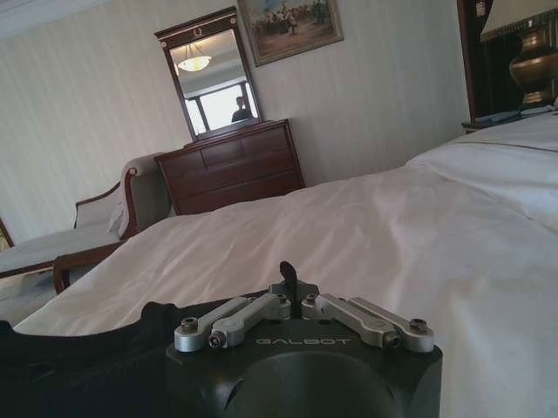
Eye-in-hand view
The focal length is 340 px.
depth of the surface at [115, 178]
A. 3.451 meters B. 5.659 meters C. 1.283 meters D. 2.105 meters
A
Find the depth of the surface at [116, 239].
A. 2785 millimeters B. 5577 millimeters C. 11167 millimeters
A
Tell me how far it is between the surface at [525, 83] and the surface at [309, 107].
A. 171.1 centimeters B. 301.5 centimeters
A
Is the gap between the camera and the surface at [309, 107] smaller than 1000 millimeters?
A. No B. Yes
A
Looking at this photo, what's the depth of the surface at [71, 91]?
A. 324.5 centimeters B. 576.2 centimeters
A
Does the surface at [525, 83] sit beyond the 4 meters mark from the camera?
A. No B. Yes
A
